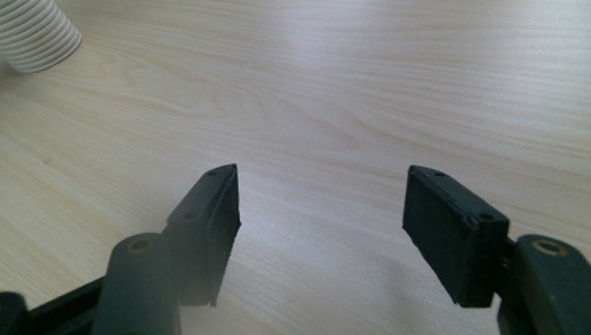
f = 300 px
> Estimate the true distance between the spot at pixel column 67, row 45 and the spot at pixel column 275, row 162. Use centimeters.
27.9 cm
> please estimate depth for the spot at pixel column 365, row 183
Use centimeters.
15.9 cm
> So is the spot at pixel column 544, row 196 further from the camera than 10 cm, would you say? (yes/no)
yes
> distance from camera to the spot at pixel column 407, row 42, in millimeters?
217 mm
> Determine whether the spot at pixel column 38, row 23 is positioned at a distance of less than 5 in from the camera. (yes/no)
no
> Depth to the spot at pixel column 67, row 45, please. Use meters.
0.304 m
